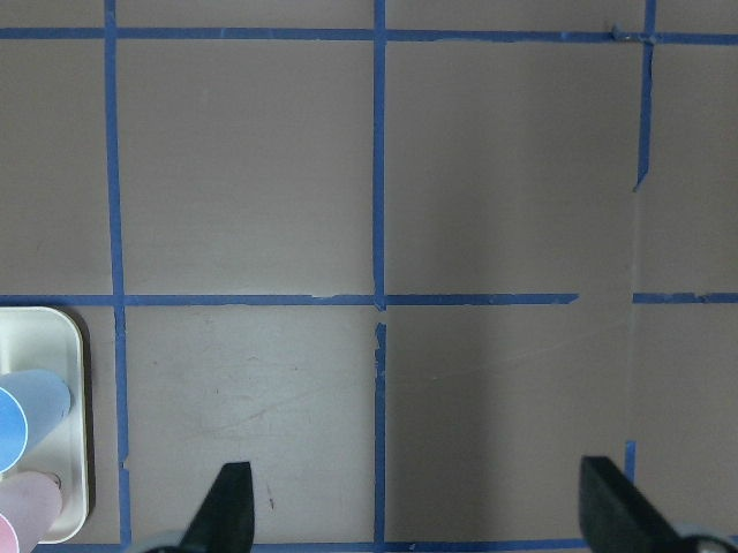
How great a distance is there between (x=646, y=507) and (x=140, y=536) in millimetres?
518

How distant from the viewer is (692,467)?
1.684ft

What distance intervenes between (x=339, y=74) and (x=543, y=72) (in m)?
0.185

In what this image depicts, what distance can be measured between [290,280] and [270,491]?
0.201m

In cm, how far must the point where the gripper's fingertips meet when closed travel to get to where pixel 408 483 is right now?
37.5

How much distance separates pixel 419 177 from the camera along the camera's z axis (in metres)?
0.489

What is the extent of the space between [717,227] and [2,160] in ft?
2.158

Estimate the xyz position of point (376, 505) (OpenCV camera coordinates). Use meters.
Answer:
(0.004, 0.216, 0.509)

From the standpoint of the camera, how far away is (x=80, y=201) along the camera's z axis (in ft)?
1.587

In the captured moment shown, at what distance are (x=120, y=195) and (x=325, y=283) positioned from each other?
0.202 m

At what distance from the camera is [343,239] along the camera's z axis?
49.1 centimetres

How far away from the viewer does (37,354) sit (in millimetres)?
489

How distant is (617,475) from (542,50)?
0.444 metres

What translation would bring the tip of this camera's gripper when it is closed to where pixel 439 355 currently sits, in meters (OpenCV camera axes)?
(0.051, 0.014, 0.340)

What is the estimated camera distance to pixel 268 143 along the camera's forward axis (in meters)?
0.484

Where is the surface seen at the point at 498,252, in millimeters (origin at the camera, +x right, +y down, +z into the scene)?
(117, -24, 495)

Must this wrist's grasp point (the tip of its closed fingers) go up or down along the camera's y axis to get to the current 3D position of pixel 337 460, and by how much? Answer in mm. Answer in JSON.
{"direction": "down", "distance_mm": 114}

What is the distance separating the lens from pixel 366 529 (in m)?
0.510

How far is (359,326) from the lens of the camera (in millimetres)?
497

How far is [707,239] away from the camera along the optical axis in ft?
1.635

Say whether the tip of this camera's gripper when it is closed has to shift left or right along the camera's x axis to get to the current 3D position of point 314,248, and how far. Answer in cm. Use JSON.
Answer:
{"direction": "left", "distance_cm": 6.6}

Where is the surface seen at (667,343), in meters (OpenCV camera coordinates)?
(0.278, 0.062, 0.504)
